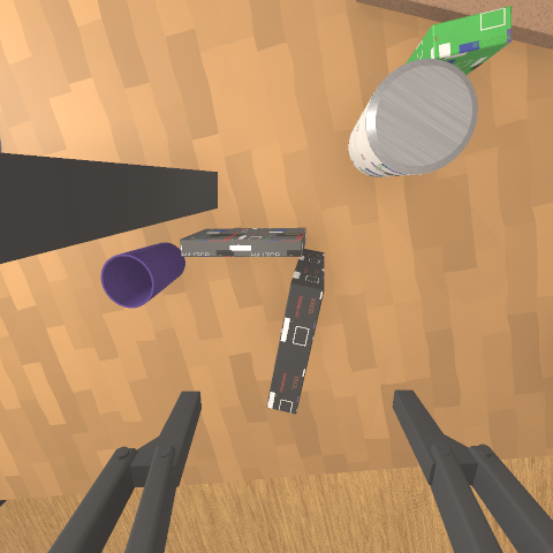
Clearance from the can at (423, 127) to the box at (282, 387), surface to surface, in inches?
About 3 inches.

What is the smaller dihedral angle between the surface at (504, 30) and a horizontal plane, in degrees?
About 1 deg.

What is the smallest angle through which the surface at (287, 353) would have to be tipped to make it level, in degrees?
About 0 deg.

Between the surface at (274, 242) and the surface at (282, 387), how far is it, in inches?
About 4 inches.

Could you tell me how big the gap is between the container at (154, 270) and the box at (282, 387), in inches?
About 4 inches.

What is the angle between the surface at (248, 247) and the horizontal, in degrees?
About 0 deg.

